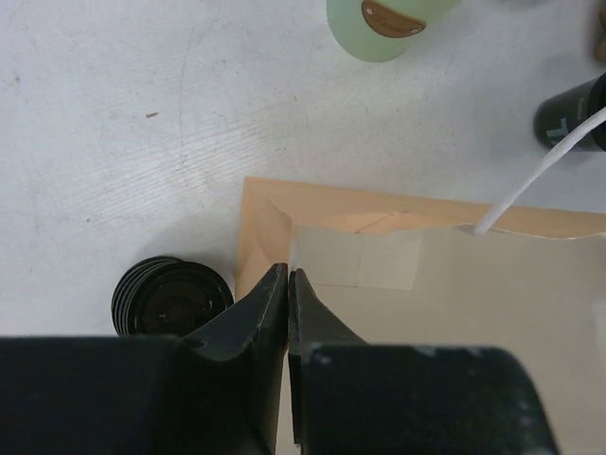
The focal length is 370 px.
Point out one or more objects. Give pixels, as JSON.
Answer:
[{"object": "paper bag", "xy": [265, 218]}]

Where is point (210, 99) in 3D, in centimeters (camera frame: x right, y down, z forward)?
(-9.3, -13.6, 38.1)

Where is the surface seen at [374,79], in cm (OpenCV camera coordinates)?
(8.0, -16.7, 40.6)

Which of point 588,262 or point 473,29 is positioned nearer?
point 473,29

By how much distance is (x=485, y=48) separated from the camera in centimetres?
42.4

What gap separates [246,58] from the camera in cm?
38.2

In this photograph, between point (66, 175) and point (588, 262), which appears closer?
point (66, 175)

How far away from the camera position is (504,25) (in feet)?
1.392

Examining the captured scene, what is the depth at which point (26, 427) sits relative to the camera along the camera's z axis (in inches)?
1.16

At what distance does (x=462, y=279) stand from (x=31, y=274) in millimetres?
472

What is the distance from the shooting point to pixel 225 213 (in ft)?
1.298

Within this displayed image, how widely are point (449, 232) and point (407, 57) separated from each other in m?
0.204

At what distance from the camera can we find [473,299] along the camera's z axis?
45.3cm

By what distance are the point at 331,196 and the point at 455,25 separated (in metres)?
0.240

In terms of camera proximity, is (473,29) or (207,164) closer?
(207,164)

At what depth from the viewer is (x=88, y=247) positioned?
1.235 feet

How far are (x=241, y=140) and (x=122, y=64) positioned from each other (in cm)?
13.6

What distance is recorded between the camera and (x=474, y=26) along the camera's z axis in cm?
41.8
